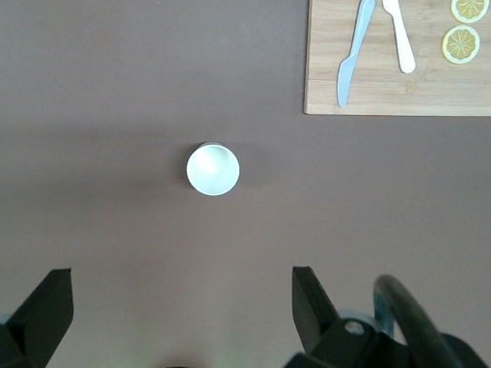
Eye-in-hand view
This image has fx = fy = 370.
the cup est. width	7.5 cm.
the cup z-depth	54.1 cm.
